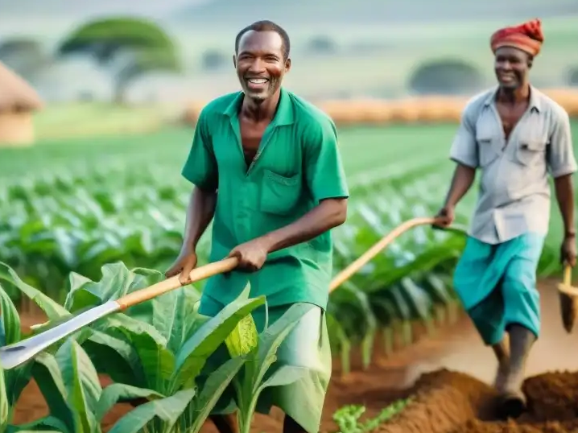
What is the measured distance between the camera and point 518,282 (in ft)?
16.3

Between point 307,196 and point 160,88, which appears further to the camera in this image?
point 160,88

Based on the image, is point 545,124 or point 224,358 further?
point 545,124

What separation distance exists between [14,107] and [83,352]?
97.1 feet

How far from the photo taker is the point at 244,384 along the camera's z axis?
3446 mm

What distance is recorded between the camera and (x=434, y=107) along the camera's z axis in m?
43.9

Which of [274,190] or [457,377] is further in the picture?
[457,377]

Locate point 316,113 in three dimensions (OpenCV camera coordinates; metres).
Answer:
(0.09, -0.34, 3.62)

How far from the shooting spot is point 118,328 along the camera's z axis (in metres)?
3.27

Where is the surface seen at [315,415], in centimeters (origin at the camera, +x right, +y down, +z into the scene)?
(9, 63, 350)

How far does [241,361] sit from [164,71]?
63.5m

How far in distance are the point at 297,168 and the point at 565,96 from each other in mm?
43427

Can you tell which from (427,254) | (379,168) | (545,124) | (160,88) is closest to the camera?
(545,124)

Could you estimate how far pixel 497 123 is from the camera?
512 cm

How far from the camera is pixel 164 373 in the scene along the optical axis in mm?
3236

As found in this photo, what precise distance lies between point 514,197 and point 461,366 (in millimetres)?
1622

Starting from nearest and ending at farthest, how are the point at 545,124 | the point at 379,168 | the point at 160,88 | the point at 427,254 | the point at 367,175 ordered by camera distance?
the point at 545,124, the point at 427,254, the point at 367,175, the point at 379,168, the point at 160,88

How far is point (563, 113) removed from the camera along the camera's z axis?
498 cm

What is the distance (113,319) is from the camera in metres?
3.24

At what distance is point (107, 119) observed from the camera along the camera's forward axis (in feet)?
189

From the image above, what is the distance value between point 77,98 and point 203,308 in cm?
6272

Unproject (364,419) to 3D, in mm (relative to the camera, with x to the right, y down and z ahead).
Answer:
(338, 913, 4968)

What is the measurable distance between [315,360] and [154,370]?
1.91 feet
